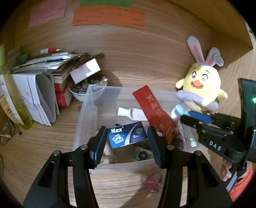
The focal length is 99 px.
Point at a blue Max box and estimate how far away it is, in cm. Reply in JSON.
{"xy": [126, 136], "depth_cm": 11.9}
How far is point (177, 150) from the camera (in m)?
0.067
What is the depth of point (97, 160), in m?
0.066
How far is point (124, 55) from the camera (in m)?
0.277
